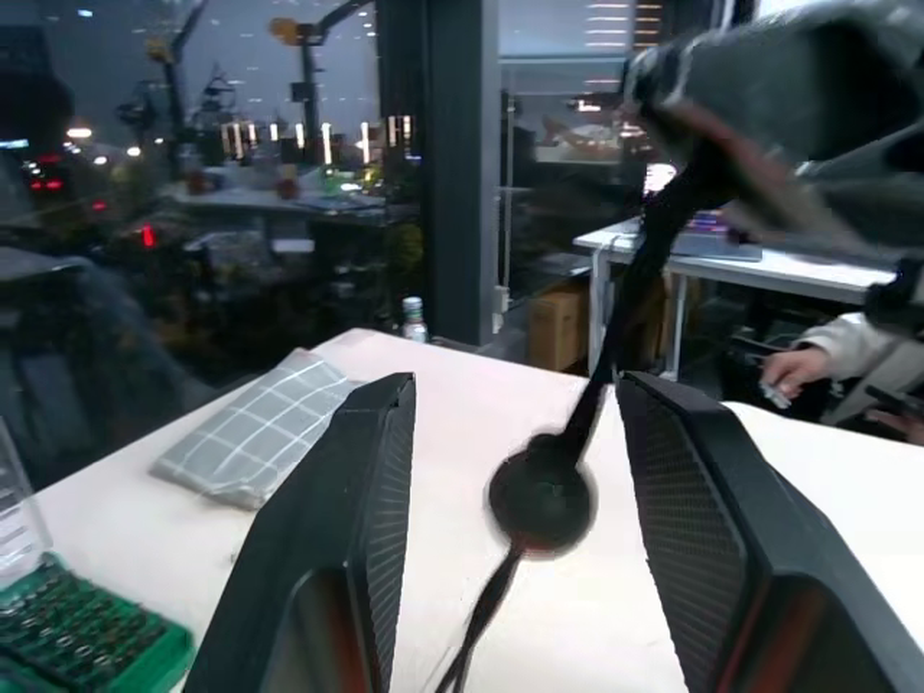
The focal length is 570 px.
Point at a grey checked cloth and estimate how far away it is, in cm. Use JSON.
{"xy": [241, 454], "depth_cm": 52.2}
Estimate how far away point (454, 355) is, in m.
0.81
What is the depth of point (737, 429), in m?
0.08
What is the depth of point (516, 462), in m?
0.12
